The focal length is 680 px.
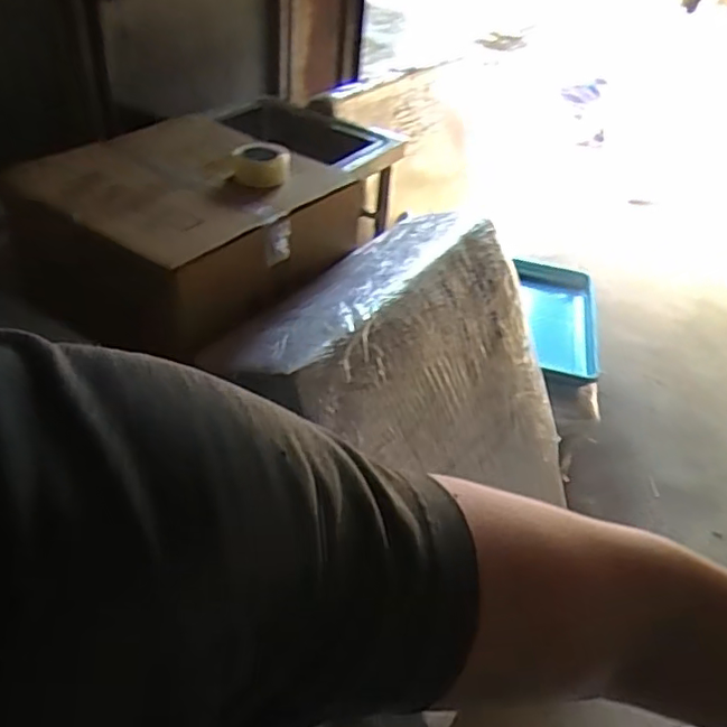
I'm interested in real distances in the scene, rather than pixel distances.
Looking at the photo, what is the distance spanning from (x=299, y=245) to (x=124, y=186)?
1.145ft

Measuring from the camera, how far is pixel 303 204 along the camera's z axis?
1.304 meters

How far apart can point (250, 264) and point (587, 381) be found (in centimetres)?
103.8

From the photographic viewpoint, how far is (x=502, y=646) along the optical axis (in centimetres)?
25.8

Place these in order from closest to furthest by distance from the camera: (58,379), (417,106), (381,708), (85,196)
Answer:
(58,379), (381,708), (85,196), (417,106)

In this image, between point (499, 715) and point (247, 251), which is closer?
point (247, 251)

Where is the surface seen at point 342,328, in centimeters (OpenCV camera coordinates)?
(-3.5, -5.8, 113.3)

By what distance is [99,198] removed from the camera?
124.8cm

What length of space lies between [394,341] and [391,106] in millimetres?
1422

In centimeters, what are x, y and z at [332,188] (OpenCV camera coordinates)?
(-6.3, -34.9, 135.2)

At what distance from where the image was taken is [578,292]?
2.294m

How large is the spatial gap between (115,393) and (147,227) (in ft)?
3.728

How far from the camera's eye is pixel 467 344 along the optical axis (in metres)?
1.374

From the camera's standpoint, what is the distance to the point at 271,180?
137.2cm

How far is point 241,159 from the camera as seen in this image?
1367 millimetres

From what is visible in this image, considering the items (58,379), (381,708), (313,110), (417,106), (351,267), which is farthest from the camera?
(417,106)

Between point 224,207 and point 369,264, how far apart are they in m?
0.303

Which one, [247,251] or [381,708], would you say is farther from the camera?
[247,251]

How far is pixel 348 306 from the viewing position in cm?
119.9

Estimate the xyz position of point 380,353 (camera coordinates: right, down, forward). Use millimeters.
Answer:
(29, -17, 1157)

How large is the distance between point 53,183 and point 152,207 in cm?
18.0

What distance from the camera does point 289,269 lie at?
1.394 m
